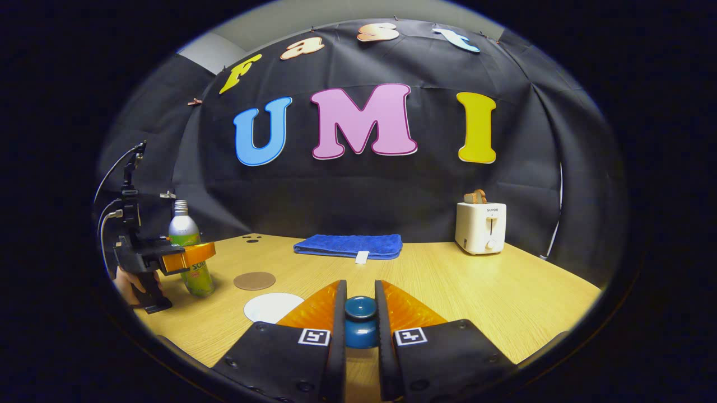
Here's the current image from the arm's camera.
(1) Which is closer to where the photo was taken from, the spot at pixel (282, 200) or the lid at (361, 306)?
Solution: lid at (361, 306)
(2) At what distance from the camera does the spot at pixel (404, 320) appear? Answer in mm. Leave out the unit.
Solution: 79
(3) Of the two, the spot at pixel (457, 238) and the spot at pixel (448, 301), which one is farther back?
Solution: spot at pixel (457, 238)
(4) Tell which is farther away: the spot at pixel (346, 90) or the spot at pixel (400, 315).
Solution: spot at pixel (346, 90)
